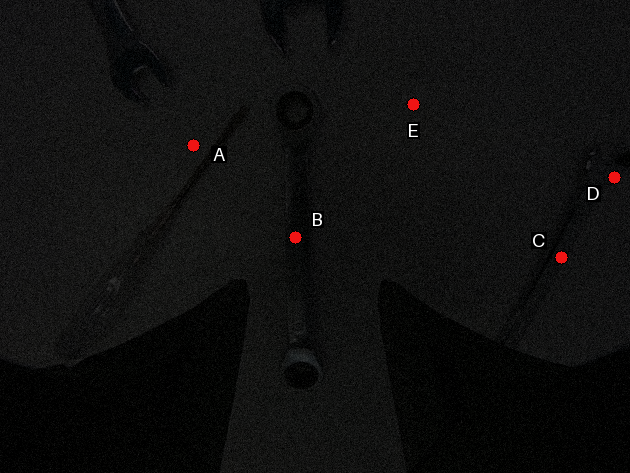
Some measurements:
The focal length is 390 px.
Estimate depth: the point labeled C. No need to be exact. 17 centimeters.
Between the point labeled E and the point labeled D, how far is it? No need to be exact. 9 centimeters.
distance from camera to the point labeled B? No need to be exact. 16 centimeters.
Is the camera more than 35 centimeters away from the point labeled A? No.
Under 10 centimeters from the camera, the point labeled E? No.
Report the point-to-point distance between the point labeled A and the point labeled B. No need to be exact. 5 centimeters.
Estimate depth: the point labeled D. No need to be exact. 16 centimeters.
